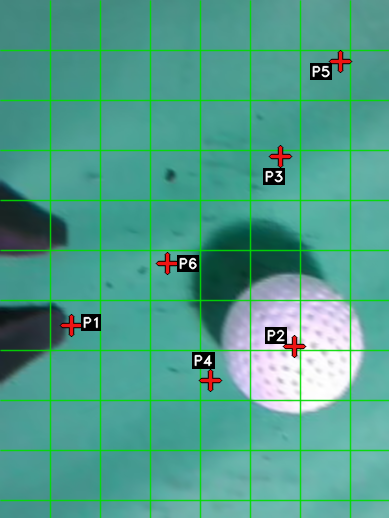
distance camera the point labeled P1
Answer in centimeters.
23.2 cm
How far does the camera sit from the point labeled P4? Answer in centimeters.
23.4 cm
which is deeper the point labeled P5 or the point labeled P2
The point labeled P5
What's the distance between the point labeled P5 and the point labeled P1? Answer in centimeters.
12.0 cm
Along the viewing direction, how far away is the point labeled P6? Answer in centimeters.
23.3 cm
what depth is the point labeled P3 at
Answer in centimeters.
23.4 cm
